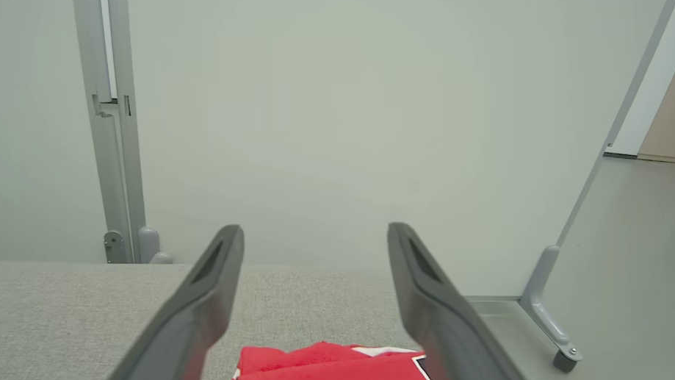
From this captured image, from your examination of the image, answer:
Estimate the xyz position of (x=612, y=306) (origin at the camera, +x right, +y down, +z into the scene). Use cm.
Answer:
(96.3, 41.0, 132.6)

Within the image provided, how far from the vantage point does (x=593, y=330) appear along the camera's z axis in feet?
3.953

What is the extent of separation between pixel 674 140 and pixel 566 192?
2.907 metres

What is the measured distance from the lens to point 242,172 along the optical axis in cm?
70.6

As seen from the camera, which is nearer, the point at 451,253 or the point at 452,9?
the point at 452,9

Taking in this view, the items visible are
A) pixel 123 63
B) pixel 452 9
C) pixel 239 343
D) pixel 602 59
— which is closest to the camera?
pixel 239 343

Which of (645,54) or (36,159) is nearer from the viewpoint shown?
(36,159)

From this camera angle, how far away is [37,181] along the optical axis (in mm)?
610

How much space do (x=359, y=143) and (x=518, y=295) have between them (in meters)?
0.657

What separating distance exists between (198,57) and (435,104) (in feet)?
1.490

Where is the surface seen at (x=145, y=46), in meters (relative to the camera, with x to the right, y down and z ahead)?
(-0.319, -0.240, 0.581)

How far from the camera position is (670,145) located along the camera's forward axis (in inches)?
117.68

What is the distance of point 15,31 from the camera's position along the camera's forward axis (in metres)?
0.517

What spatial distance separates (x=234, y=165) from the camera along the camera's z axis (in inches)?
27.42

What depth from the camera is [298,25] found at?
628 millimetres

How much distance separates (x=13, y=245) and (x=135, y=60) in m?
0.449

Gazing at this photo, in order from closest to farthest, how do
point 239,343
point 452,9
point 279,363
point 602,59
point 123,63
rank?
point 279,363 < point 239,343 < point 123,63 < point 452,9 < point 602,59

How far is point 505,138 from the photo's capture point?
812 mm

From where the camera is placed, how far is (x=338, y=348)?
28.5 centimetres

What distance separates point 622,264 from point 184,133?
1.674 meters

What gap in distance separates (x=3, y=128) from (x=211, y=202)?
378 millimetres

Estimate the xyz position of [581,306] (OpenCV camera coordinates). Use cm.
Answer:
(83.0, 39.7, 129.0)

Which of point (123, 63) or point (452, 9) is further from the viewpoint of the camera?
point (452, 9)
